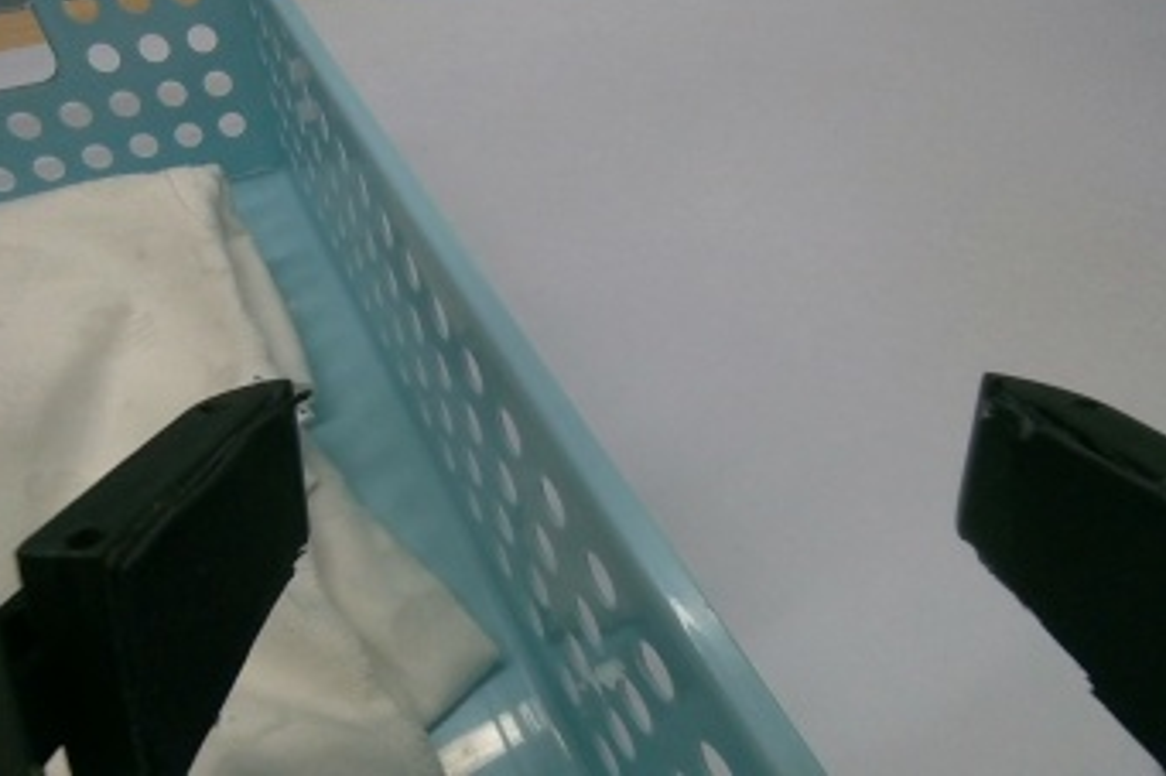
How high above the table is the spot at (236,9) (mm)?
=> approx. 61 millimeters
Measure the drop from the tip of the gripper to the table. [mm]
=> approx. 82 millimeters
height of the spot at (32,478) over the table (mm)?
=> approx. 33 millimeters
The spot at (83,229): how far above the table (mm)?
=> approx. 45 millimeters
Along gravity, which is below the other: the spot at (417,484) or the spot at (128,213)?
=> the spot at (417,484)
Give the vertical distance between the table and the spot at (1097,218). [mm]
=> approx. 0 millimeters
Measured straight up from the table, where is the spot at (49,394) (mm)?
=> approx. 36 millimeters
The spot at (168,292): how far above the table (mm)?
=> approx. 35 millimeters
